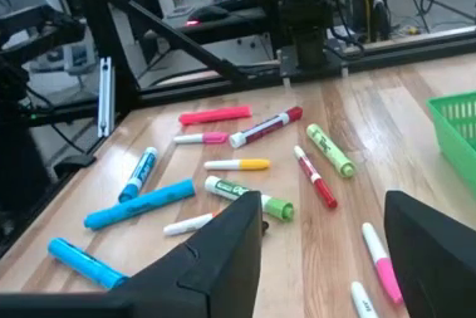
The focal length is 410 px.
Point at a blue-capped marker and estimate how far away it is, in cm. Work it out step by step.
Position in the image: (180, 190)
Edges: (84, 224), (193, 186)
Size in the image = √((193 - 84)² + (224 - 186)²) = 115 px
True size ≈ 12.0 cm
Depth = focal length · true size / size in the image = 410 · 12.0 / 115 = 42.8 cm
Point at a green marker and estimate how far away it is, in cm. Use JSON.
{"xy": [346, 167], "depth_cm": 44.1}
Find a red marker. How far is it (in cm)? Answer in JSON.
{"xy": [305, 165], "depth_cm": 46.5}
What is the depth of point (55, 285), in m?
0.369
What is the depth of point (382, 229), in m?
0.360
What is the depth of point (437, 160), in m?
0.442
